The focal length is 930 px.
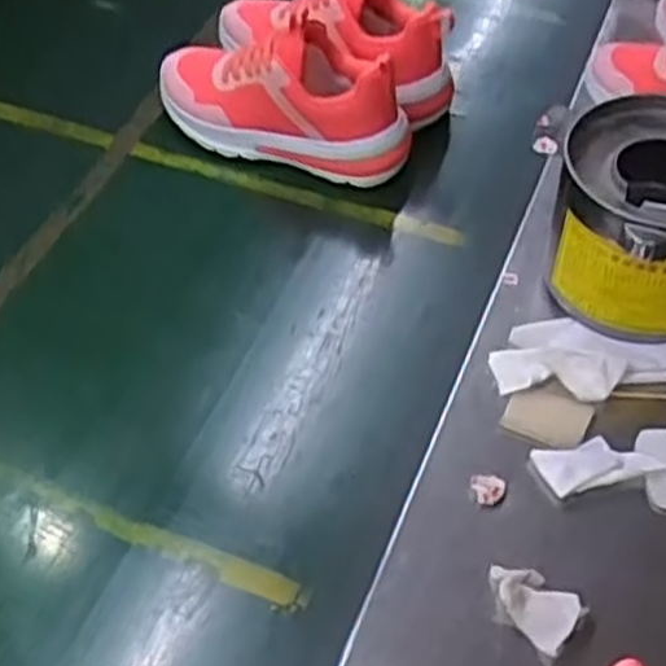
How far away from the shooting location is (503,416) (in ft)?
2.061

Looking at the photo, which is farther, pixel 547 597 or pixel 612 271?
pixel 612 271

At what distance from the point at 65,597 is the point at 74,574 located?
17 millimetres

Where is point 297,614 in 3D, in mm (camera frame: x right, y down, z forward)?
(-22, 177, 574)

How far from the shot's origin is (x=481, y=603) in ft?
1.789

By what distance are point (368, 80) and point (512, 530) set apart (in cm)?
38.7

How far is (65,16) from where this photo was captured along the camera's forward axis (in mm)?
1032

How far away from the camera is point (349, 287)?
0.754 metres

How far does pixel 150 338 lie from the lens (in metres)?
0.697

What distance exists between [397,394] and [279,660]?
8.13 inches

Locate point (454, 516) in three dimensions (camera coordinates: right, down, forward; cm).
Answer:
(7.6, 11.6, 58.1)

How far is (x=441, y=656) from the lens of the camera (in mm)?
523

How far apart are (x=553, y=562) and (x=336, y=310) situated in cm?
27.6

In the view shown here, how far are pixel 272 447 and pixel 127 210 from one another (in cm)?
25.1

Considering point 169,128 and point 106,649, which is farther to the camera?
point 169,128

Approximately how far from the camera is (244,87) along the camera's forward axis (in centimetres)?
81.1

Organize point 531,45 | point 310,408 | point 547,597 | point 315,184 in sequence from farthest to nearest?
point 531,45 → point 315,184 → point 310,408 → point 547,597

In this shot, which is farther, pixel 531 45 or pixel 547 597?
pixel 531 45

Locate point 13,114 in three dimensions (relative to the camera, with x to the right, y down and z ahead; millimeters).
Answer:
(-303, -206, 896)

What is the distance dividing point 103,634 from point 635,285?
411mm

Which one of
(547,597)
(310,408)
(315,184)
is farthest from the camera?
(315,184)

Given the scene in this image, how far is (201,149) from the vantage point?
0.859 metres

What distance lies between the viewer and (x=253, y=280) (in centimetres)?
74.3
